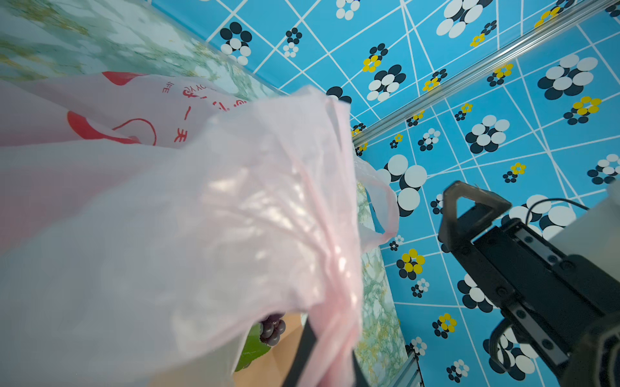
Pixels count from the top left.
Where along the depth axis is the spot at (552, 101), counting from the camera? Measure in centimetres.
~59.0 cm
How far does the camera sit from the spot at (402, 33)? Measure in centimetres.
~55.8 cm
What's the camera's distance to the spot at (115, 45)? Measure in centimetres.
~30.9 cm
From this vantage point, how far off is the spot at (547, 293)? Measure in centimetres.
~16.2 cm
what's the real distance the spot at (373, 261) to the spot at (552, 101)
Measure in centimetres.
~64.8 cm
